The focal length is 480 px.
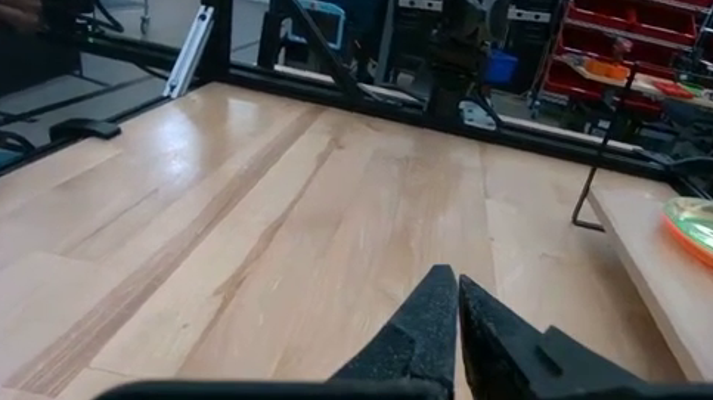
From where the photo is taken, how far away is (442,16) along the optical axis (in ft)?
1.72

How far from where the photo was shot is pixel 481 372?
0.264 feet

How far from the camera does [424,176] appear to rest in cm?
56.0

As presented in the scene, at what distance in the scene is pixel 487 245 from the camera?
0.44m

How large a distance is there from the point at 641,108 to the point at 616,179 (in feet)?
9.54

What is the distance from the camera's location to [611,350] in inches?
12.99

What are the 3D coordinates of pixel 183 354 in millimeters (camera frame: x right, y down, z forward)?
(-96, 87, 278)

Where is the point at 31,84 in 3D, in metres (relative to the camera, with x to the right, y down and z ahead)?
(-1.986, -0.708, 3.118)

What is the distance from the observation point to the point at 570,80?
10.786 feet

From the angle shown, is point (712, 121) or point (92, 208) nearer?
point (92, 208)

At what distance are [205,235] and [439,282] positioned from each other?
0.32m

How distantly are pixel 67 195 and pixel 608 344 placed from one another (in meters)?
0.44

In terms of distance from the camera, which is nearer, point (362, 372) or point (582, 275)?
point (362, 372)

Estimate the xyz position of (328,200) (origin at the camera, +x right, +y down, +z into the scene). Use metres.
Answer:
(-0.026, 0.000, 0.470)

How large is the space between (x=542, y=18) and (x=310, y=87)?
36.6 cm

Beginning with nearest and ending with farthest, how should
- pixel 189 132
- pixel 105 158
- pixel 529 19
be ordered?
1. pixel 105 158
2. pixel 529 19
3. pixel 189 132

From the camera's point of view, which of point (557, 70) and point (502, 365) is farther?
point (557, 70)

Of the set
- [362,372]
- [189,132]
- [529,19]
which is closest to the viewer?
[362,372]

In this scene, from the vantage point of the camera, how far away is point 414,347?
6.7 cm

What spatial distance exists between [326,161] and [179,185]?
167 millimetres

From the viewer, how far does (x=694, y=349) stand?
0.27 meters

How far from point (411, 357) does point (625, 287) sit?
0.42 metres

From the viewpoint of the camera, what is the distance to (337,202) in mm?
466
